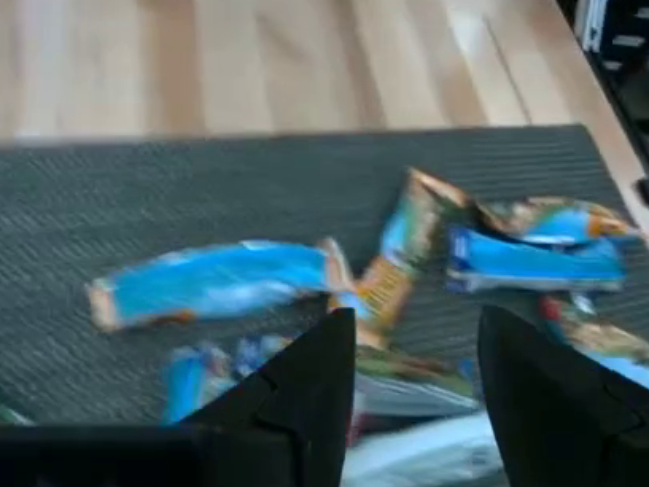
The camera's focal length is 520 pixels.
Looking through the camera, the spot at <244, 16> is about 406 millimeters away.
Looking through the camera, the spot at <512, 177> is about 387 millimeters away.
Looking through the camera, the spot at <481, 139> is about 399 millimeters away.
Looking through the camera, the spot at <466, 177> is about 376 millimeters away.
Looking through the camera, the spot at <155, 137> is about 337 millimeters away.
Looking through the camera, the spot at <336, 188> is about 346 millimeters away.
